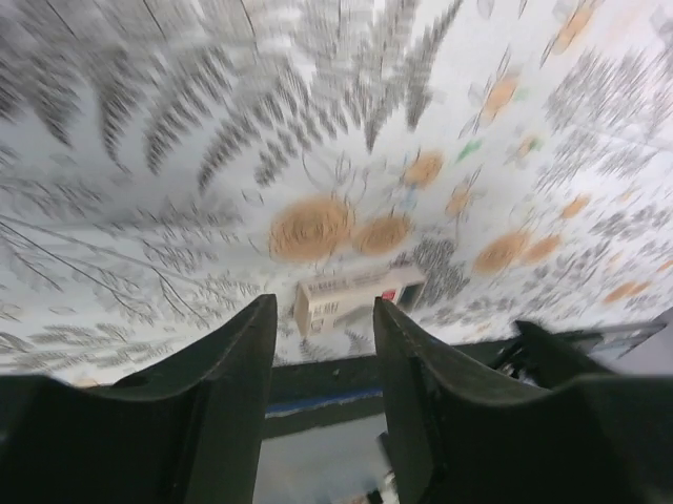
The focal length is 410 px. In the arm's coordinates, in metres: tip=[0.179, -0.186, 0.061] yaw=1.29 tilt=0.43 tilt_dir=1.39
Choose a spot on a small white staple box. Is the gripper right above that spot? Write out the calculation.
Small white staple box: pixel (330, 303)
Spot straight below the gripper: (282, 226)
Offset right in the picture ≈ 0.017 m
Offset up in the picture ≈ -0.047 m
Picture right, in the arm's axes = (cos(yaw), sin(yaw)) = (cos(1.29), sin(1.29)) = (0.277, 0.961)
Picture up, in the arm's axes = (-sin(yaw), cos(yaw)) = (-0.961, 0.277)
Move = offset right × picture right + offset up × picture up = 0.017 × (0.277, 0.961) + (-0.047) × (-0.961, 0.277) = (0.050, 0.003) m
Goal = tip + move = (0.179, -0.186) + (0.050, 0.003) = (0.229, -0.183) m
Length of the move = √(0.050² + 0.003²) = 0.050 m
Lined up (within 0.02 m)? 0.050 ≥ 0.02, so no
